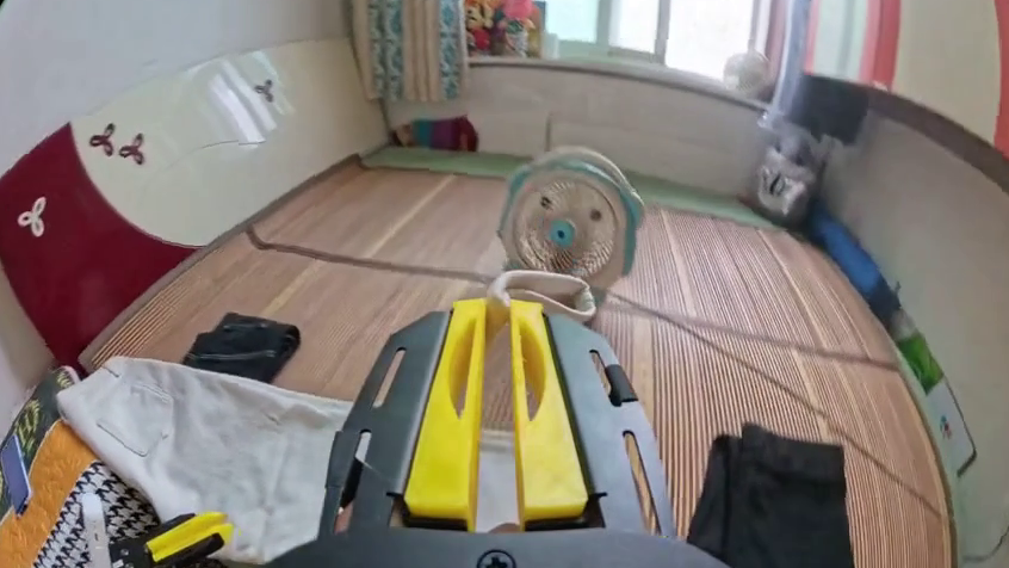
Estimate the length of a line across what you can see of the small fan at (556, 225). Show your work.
Actual span ≈ 27.2 cm
Opposite edges: (503, 214), (634, 243)
Apparent span = sqrt((634 - 503)^2 + (243 - 214)^2) = 134 px
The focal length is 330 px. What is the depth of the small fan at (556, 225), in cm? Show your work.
Depth = focal length * actual span / apparent span = 330 * 27.2 / 134 = 67.0 cm
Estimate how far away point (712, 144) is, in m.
1.22
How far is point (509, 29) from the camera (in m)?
1.20
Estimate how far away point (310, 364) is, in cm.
58.7
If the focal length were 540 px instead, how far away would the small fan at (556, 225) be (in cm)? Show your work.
Depth = focal length * actual span / apparent span = 540 * 27.2 / 134 = 109.6 cm
